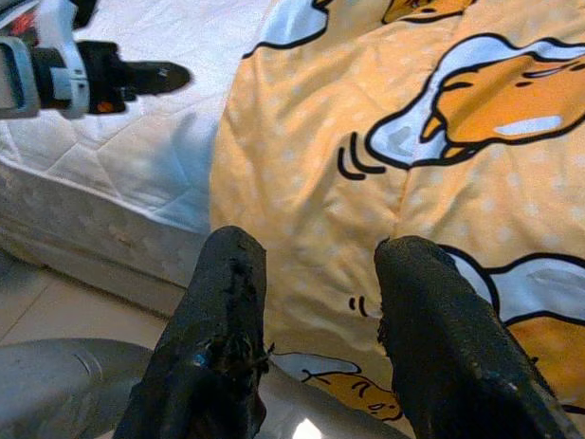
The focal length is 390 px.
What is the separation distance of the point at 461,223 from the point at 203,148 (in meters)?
0.281

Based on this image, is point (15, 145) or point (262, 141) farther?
point (15, 145)

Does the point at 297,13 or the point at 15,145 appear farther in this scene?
the point at 15,145

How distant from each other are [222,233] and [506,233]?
26.9 cm

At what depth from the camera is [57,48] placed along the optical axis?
0.285 m

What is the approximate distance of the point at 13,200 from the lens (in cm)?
73.8

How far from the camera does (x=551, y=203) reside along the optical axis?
288mm

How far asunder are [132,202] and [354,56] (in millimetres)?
328

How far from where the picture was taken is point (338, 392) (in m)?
0.567

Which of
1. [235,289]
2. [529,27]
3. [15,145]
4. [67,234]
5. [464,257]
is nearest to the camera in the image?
[235,289]

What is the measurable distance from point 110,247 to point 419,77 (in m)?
0.585

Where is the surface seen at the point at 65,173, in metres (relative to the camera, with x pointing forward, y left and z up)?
(0.548, 0.324, 0.065)

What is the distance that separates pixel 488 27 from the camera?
39.2 cm

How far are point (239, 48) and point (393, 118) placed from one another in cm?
27.7

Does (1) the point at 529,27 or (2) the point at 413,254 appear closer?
(2) the point at 413,254

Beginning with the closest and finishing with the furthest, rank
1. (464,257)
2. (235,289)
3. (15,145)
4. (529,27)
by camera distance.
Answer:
1. (235,289)
2. (464,257)
3. (529,27)
4. (15,145)

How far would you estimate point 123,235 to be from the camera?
2.018 ft

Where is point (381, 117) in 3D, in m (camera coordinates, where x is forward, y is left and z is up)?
(0.344, -0.079, 0.091)

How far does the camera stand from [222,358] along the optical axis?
0.063m

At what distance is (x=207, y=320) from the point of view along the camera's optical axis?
0.217ft

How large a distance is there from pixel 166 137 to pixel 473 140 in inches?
13.16

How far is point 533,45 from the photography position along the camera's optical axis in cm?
35.9

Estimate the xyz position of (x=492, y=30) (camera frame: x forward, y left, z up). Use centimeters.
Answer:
(38.5, -20.1, 19.0)
